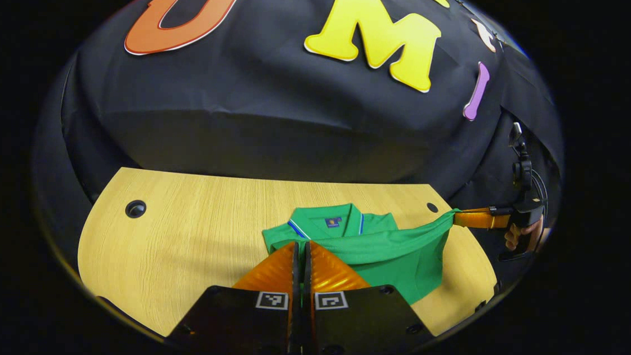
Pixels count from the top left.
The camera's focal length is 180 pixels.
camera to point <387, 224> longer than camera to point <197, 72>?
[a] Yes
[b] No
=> a
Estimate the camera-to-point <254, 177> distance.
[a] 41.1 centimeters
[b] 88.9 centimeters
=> a
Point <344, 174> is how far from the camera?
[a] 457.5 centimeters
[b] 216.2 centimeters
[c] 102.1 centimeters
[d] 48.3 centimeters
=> d
